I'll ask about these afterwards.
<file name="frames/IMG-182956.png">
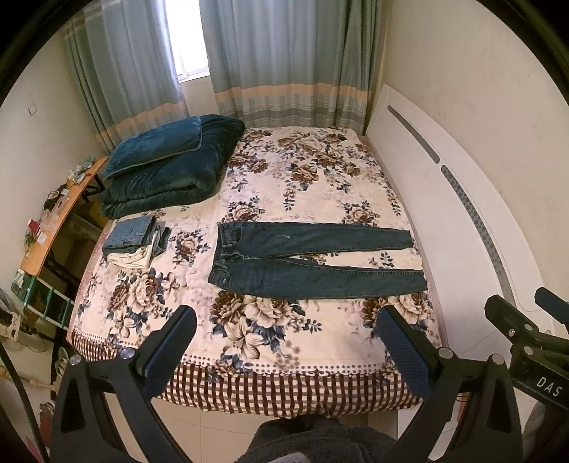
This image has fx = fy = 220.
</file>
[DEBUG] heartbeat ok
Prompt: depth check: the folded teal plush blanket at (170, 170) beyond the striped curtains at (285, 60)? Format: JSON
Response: {"estimate": false}

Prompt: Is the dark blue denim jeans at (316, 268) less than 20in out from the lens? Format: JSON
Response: {"estimate": false}

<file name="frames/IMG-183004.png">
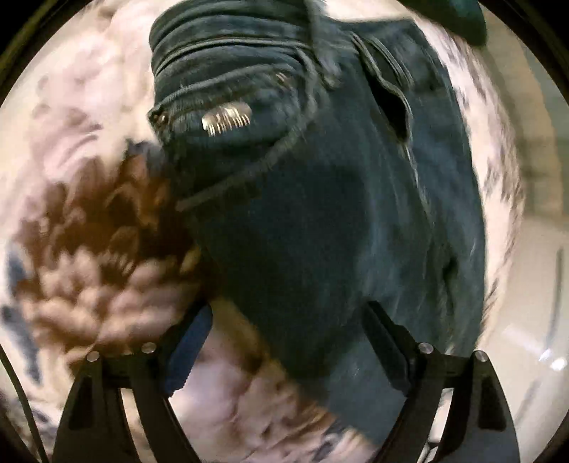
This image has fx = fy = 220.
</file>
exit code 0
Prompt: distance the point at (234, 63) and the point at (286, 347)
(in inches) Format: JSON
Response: {"estimate_in": 6.4}

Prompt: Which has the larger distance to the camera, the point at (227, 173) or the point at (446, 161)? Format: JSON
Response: {"estimate": "point at (446, 161)"}

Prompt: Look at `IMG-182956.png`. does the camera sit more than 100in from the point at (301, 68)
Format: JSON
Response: {"estimate": false}

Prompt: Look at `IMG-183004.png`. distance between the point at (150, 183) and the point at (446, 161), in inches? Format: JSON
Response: {"estimate_in": 10.5}

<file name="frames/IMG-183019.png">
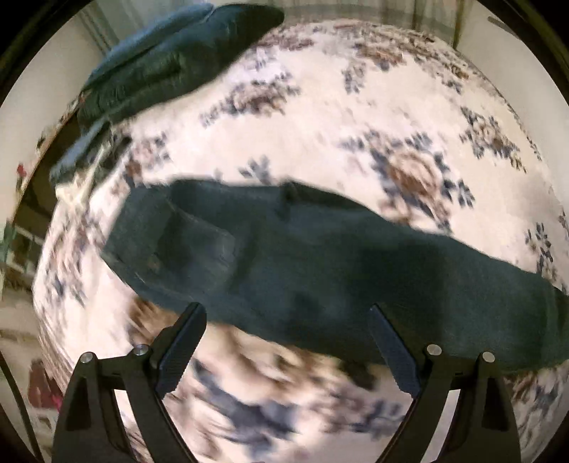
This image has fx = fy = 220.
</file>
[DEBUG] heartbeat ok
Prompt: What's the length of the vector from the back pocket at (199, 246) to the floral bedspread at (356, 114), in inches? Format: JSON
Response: {"estimate_in": 13.6}

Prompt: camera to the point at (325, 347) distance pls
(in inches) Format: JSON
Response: {"estimate_in": 7.6}

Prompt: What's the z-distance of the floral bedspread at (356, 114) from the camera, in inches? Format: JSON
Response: {"estimate_in": 13.4}

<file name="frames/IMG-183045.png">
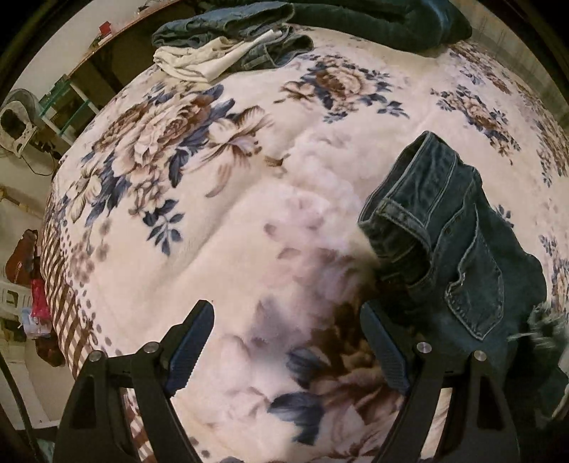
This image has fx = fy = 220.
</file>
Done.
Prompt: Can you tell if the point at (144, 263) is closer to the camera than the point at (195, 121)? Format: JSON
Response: {"estimate": true}

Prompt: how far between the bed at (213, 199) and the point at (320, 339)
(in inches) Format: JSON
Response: {"estimate_in": 6.7}

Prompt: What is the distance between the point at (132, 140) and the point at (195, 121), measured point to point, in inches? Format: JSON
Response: {"estimate_in": 5.0}

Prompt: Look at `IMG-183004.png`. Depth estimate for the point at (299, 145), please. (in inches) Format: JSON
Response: {"estimate_in": 4.1}

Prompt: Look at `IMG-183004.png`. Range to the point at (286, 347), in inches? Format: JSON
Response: {"estimate_in": 4.8}

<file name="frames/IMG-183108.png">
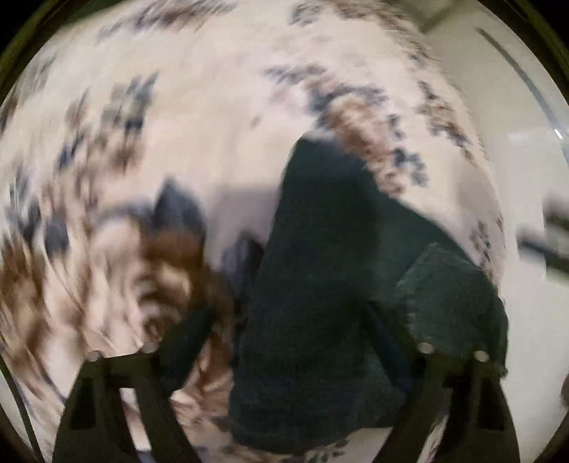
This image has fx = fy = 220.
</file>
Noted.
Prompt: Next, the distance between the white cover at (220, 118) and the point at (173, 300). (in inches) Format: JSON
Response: {"estimate_in": 6.0}

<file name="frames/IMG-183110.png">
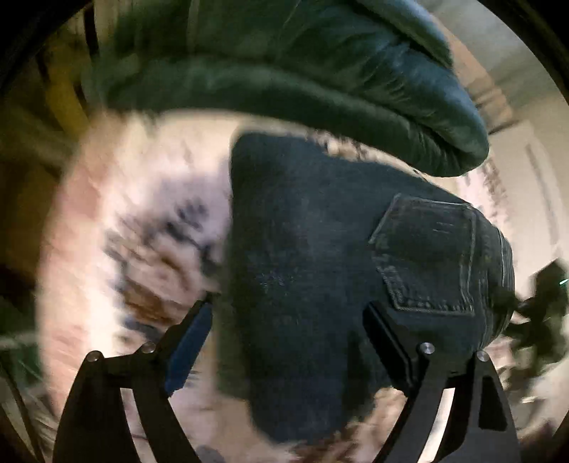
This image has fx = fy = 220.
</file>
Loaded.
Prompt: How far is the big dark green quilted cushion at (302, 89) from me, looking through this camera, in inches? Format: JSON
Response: {"estimate_in": 9.5}

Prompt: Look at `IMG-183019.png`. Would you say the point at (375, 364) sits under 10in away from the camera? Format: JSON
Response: {"estimate": true}

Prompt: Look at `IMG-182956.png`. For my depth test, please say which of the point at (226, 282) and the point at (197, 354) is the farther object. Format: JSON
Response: {"estimate": "point at (226, 282)"}

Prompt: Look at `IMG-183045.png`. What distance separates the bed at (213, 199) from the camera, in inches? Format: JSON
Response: {"estimate_in": 8.5}

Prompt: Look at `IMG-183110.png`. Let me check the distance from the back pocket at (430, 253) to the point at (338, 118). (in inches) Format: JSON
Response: {"estimate_in": 8.9}

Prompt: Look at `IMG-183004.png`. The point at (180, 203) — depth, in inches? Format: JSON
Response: {"estimate_in": 3.8}

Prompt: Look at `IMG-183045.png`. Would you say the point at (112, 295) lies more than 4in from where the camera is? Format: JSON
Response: {"estimate": true}

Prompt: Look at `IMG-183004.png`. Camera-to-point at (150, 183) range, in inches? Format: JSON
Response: {"estimate_in": 3.9}

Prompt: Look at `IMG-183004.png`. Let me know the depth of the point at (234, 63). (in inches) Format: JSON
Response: {"estimate_in": 3.2}

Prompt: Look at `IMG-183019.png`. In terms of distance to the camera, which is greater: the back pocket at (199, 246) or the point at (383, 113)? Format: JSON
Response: {"estimate": "point at (383, 113)"}

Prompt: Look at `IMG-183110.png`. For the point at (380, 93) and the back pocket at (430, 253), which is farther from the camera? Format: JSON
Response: {"estimate": "point at (380, 93)"}

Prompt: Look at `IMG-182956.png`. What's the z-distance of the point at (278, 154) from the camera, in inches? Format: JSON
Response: {"estimate_in": 50.0}

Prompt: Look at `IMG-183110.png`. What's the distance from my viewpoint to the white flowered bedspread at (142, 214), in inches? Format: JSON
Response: {"estimate_in": 9.3}

